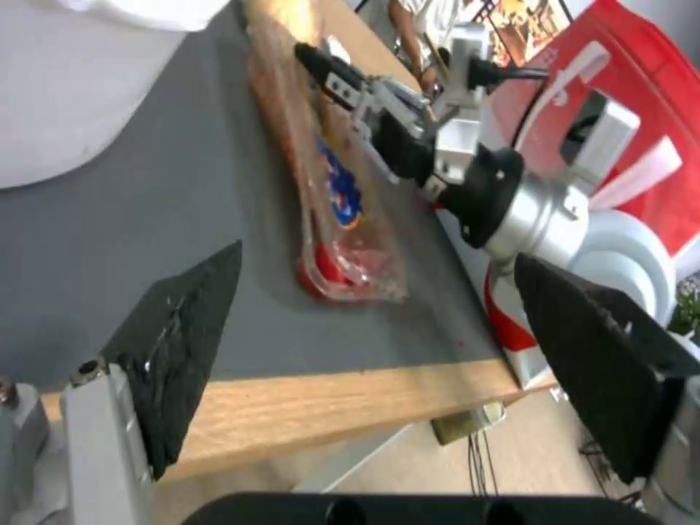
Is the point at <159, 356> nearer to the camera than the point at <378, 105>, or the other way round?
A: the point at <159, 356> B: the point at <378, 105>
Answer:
A
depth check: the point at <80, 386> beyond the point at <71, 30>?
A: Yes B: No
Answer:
B
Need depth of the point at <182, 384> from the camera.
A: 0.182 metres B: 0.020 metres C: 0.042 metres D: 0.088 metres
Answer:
D
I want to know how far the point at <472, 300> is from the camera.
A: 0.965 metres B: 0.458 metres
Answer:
B
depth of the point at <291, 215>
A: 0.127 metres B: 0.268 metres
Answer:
B
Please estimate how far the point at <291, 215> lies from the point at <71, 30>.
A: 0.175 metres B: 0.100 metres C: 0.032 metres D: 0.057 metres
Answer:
A
